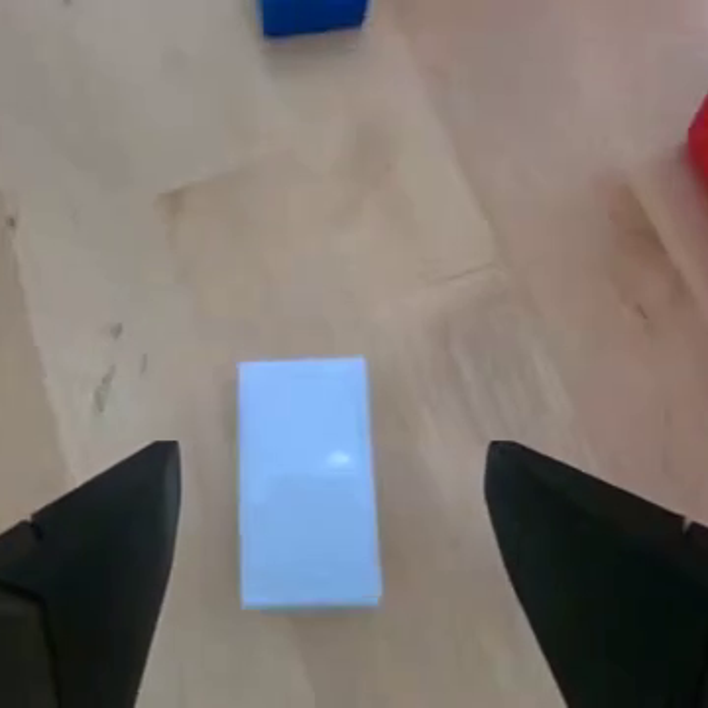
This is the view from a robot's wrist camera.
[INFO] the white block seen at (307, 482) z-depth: 0.157m
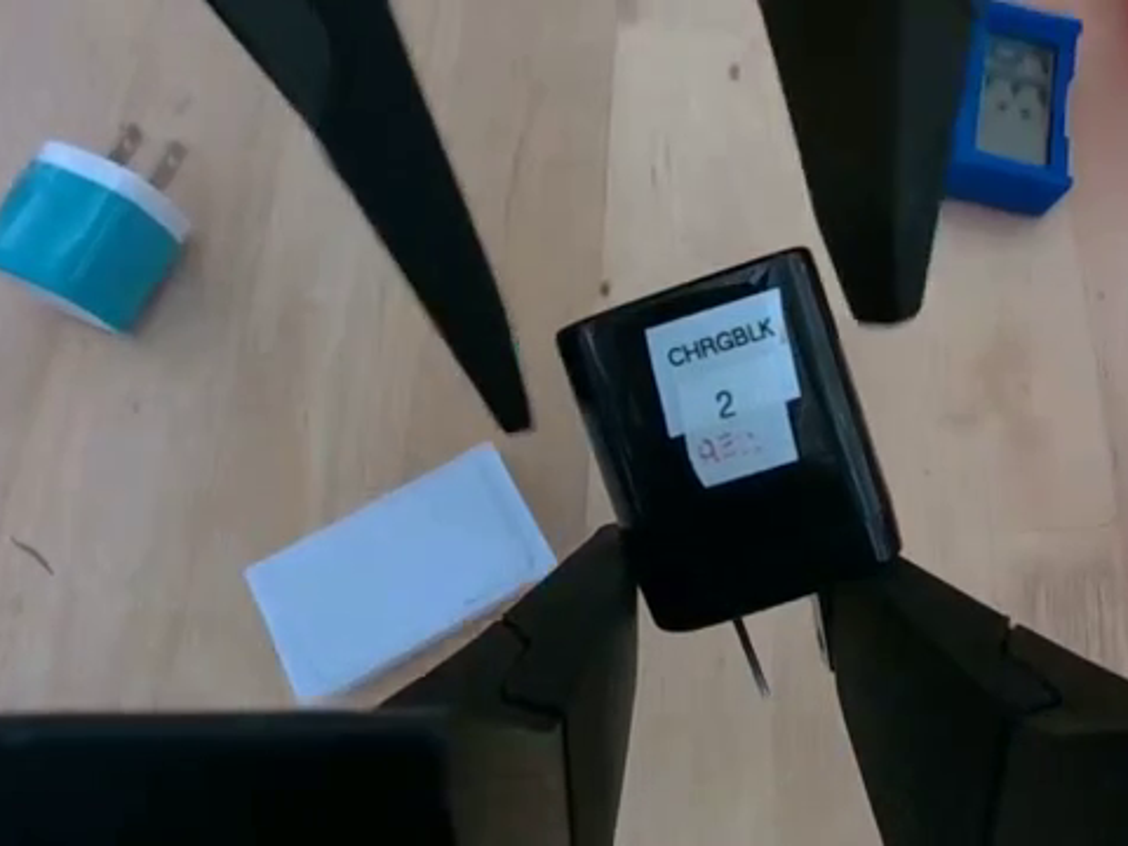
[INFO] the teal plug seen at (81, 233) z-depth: 0.176m
